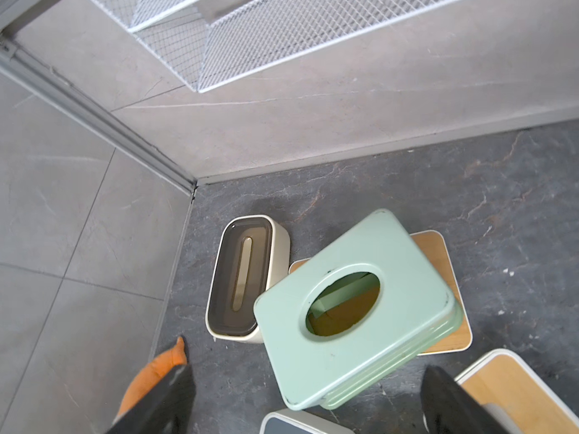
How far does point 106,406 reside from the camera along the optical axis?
1.882ft

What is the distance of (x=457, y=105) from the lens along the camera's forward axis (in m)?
0.437

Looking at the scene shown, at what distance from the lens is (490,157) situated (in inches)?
16.81

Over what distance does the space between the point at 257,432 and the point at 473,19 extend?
61.3 cm

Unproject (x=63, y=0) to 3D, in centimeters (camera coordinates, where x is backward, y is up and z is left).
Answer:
(-40.3, 27.1, 29.9)

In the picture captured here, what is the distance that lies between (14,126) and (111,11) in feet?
1.221

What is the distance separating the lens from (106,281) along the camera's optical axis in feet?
1.948

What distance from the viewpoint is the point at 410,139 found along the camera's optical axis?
507mm

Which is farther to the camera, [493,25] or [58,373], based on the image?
[58,373]

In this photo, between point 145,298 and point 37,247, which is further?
point 145,298

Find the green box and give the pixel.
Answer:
[356, 309]

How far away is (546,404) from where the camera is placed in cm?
26.2

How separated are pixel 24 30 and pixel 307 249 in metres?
0.537

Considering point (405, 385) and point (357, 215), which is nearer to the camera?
point (405, 385)

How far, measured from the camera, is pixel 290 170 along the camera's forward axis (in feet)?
2.001

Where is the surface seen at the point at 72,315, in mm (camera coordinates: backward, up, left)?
(-542, -166, 387)

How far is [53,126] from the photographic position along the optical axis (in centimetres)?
54.4

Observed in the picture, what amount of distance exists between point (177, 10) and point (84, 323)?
1.782 feet
